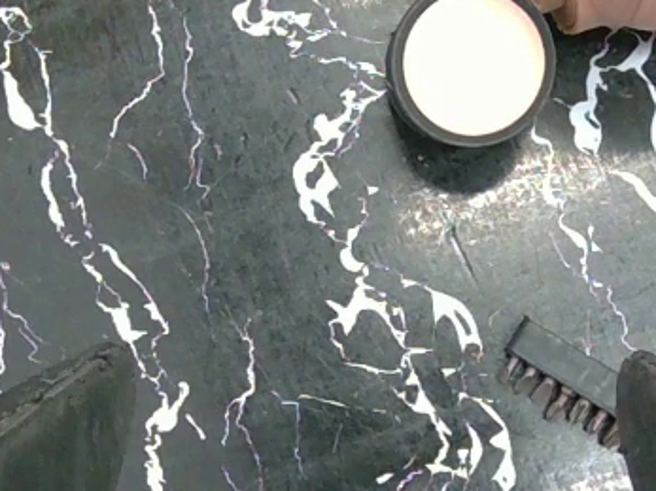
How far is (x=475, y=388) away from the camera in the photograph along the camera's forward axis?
301 millimetres

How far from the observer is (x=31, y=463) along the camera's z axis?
4.31 inches

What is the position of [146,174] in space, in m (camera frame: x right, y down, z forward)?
(-0.071, -0.028, 0.329)

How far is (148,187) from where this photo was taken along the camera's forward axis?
0.33 metres

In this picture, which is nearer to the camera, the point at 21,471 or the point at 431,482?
the point at 21,471

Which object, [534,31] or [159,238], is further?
[159,238]

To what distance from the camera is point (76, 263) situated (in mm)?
328

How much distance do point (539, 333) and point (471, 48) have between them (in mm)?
105

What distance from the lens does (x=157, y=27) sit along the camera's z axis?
13.24 inches

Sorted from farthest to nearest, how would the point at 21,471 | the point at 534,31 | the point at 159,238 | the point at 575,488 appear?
the point at 159,238 > the point at 575,488 > the point at 534,31 > the point at 21,471

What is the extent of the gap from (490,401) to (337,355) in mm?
60

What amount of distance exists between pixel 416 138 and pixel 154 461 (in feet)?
0.52

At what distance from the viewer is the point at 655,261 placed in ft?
0.98

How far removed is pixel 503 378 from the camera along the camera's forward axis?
299 millimetres

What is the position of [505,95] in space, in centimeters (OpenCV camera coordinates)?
(5.8, -4.9, 26.4)

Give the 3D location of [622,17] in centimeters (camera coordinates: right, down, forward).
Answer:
(10.0, -7.7, 27.1)

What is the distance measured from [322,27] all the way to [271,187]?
67 millimetres

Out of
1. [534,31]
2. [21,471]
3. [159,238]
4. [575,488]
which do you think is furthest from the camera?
[159,238]

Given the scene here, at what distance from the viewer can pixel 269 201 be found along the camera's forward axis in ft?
1.05

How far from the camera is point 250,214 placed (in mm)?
321

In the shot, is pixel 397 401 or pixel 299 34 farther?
pixel 299 34

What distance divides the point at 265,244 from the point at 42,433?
20.8cm
